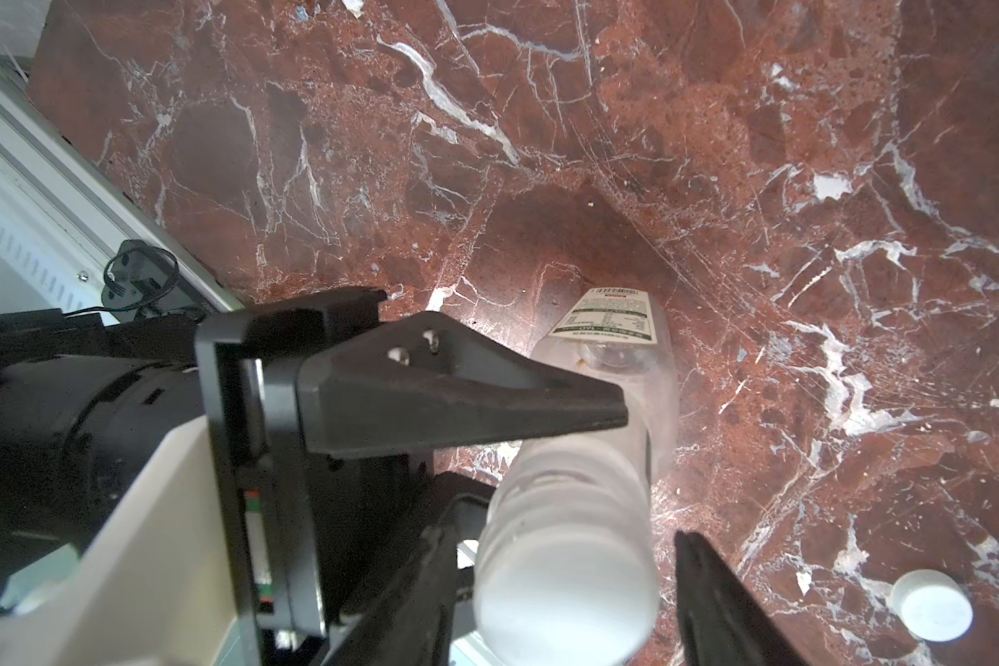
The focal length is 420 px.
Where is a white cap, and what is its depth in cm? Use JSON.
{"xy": [928, 599], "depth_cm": 26.5}
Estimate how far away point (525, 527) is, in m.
0.09
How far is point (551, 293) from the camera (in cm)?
29.3
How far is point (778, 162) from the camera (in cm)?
25.0
